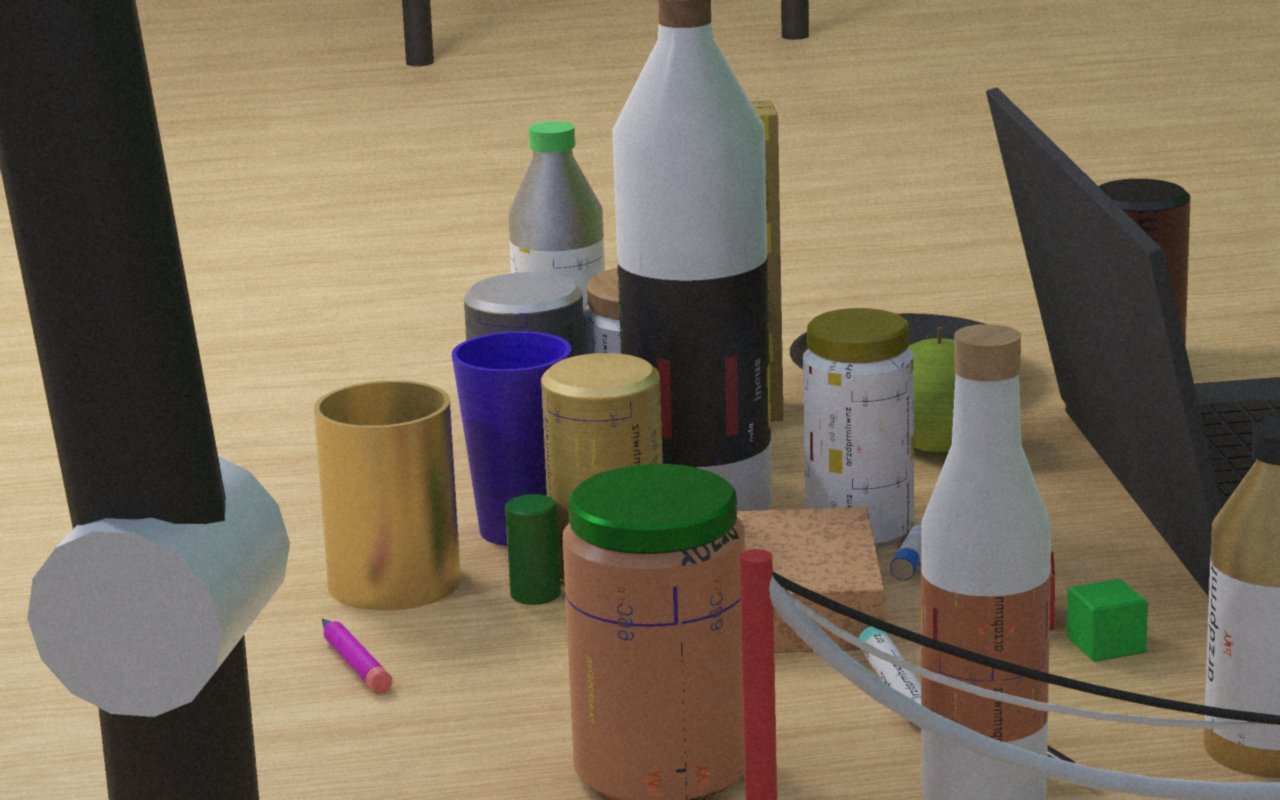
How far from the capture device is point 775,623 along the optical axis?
1512mm

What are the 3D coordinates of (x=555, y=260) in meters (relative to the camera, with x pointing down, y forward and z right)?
(-0.090, 1.841, -0.055)

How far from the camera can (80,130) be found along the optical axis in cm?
112.5

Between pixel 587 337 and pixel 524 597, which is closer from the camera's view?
pixel 524 597

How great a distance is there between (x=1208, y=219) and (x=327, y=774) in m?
1.073

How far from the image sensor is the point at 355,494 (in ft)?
5.139

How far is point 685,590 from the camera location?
4.329 feet

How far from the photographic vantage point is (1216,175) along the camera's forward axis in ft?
7.703

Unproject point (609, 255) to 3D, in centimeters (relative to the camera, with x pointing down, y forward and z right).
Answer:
(-11.2, 219.8, -2.4)

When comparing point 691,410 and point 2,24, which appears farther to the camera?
point 691,410

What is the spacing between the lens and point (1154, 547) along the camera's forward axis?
1.633 meters

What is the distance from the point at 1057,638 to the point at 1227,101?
3.813 feet

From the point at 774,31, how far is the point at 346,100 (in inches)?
18.63

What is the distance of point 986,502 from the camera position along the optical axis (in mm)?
1292

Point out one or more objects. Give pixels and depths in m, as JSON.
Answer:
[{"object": "battery", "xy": [908, 556], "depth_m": 1.599}, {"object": "marker", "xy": [357, 656], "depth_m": 1.506}]

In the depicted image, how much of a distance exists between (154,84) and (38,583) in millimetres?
1654

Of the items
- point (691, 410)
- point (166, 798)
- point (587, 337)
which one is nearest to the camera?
point (166, 798)

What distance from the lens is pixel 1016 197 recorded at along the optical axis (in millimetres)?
1776
